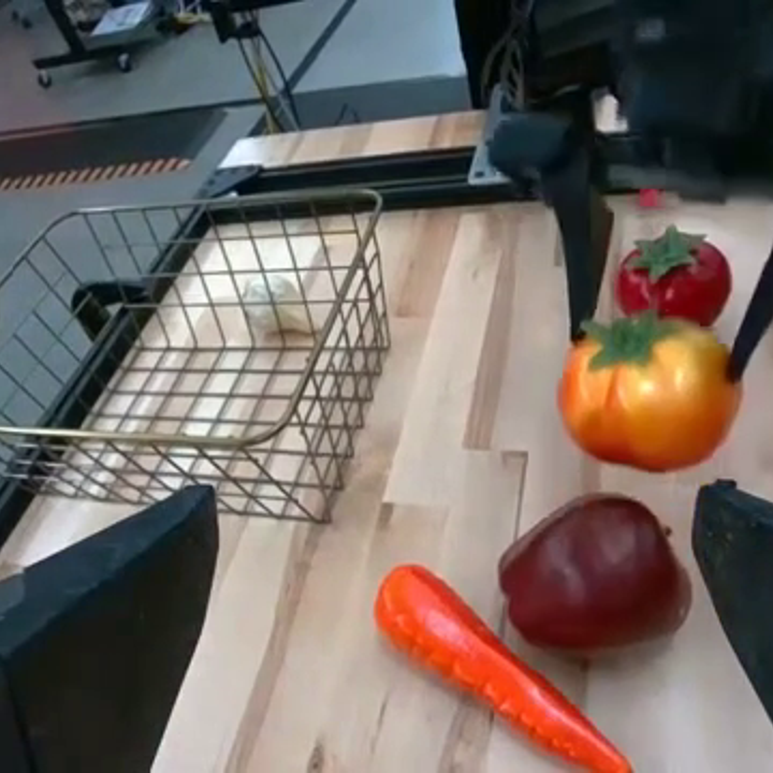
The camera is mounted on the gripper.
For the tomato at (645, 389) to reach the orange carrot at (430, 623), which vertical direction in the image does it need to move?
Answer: down
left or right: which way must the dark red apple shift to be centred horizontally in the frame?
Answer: left
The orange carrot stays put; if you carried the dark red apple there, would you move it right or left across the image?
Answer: left
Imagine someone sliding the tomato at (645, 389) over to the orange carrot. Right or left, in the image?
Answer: left
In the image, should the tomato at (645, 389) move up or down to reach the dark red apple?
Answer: down
